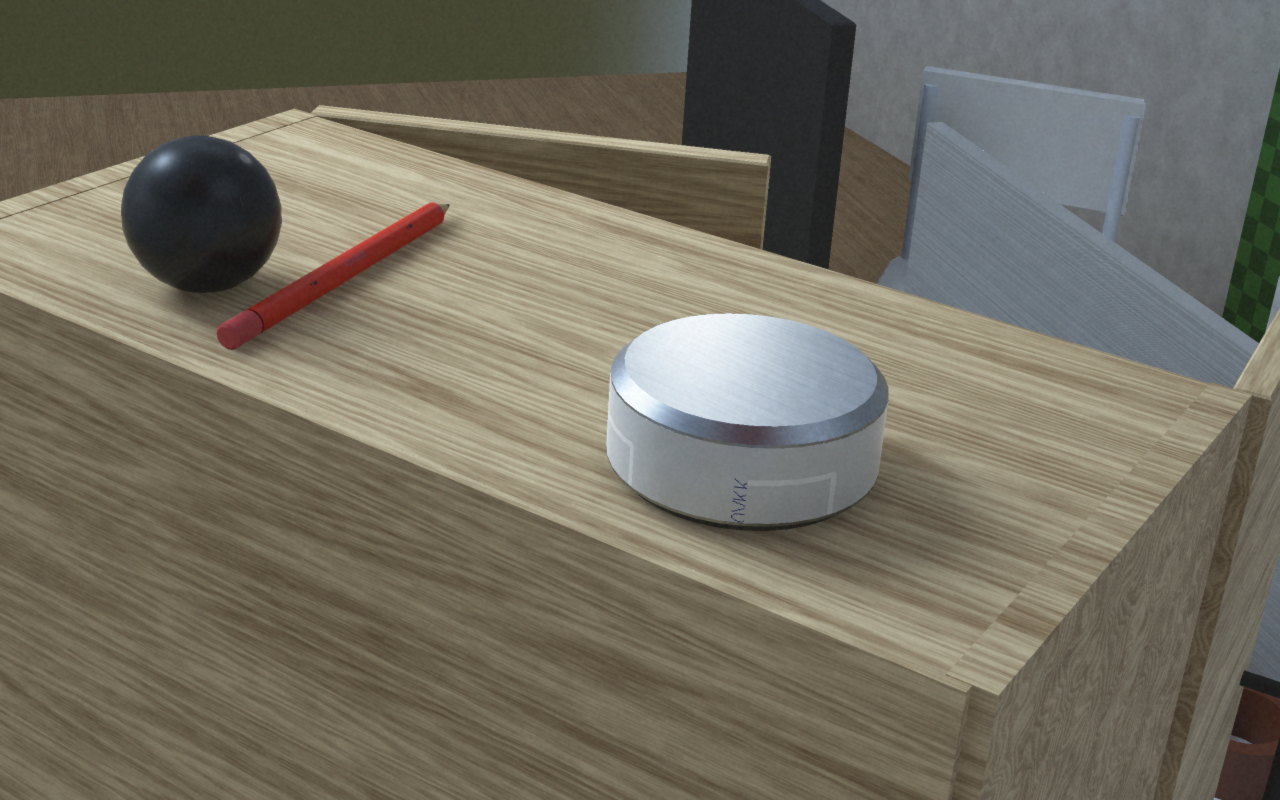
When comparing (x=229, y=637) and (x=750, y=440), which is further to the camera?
(x=229, y=637)

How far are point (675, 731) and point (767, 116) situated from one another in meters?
2.789

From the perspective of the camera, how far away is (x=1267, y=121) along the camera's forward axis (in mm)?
3824

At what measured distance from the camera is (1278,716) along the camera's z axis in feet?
4.586

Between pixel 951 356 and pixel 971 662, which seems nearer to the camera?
pixel 971 662

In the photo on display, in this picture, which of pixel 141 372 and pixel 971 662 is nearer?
pixel 971 662

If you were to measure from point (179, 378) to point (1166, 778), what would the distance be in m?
0.411

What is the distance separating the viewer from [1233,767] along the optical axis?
134.8 centimetres

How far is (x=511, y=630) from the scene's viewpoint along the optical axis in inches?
20.97

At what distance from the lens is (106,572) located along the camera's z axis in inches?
25.63

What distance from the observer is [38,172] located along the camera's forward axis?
4912mm

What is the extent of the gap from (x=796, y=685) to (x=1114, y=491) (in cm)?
13.3

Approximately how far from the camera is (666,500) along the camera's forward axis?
0.506 m

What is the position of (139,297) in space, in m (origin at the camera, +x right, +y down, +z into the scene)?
(-0.182, -0.037, 0.627)

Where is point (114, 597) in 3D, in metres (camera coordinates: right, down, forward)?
(-0.199, 0.075, 0.654)

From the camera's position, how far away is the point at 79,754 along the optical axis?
71.1cm

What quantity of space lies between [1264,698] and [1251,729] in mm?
34

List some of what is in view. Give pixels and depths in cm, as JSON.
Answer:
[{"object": "ball", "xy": [201, 214], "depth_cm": 59.9}]
